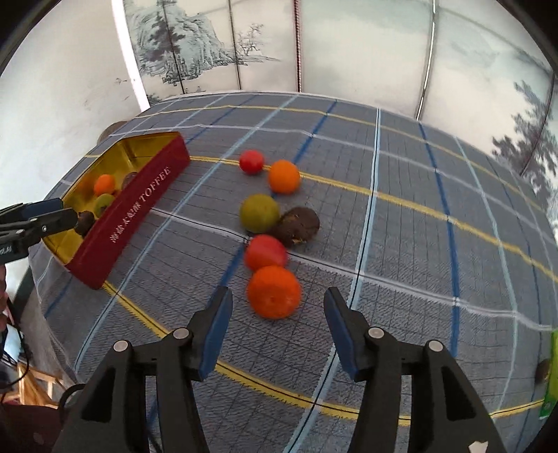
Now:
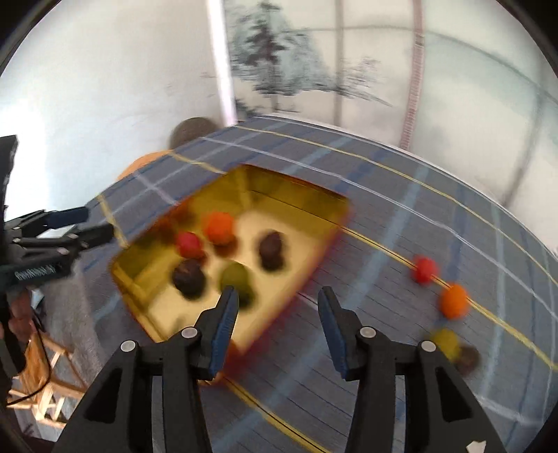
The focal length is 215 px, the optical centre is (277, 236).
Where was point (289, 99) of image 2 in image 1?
[195, 81]
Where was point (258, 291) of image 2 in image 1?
hidden
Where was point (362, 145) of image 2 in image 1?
[235, 97]
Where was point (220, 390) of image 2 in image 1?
[95, 288]
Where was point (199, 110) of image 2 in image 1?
[117, 115]
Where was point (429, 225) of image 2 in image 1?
[277, 134]
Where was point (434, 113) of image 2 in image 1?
[320, 54]
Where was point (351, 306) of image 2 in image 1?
[180, 204]
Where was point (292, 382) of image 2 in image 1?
[136, 267]
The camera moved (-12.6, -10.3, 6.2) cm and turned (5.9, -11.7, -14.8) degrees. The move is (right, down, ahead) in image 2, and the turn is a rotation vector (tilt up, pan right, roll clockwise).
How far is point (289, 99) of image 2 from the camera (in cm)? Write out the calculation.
In image 1: (195, 81)
Lens distortion: too large to triangulate
Estimated depth ≈ 117.9 cm
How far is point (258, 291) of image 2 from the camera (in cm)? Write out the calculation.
In image 1: hidden, so can't triangulate
Estimated depth ≈ 21.5 cm
